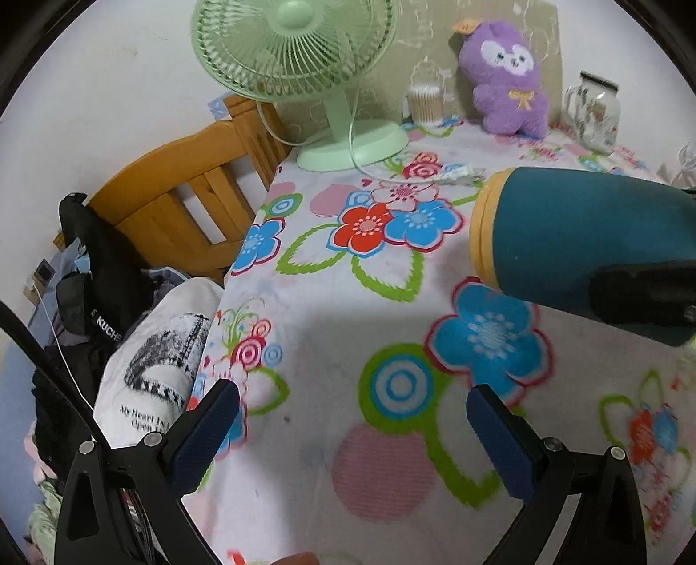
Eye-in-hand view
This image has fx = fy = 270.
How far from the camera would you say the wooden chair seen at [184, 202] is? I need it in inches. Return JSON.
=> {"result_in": 22}
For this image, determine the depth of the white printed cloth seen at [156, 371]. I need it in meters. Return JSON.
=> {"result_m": 0.30}
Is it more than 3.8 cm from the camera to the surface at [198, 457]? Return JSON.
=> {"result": true}
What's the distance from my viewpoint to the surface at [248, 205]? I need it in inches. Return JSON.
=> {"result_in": 22}
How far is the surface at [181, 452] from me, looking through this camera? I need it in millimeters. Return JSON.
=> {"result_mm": 56}
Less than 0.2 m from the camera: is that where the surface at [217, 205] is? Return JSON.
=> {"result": false}
